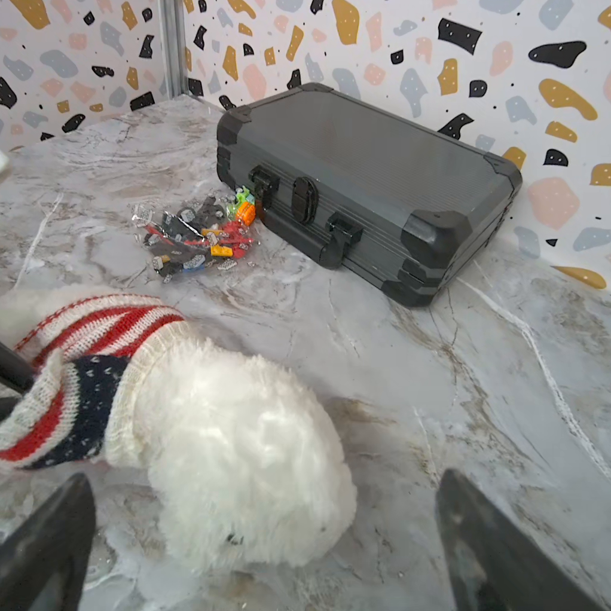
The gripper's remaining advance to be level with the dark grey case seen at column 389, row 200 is 0.319 m.
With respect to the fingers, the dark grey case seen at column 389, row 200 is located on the right.
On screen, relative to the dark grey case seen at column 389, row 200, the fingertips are lower.
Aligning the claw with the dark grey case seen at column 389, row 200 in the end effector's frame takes 0.126 m to the right and 0.042 m down.
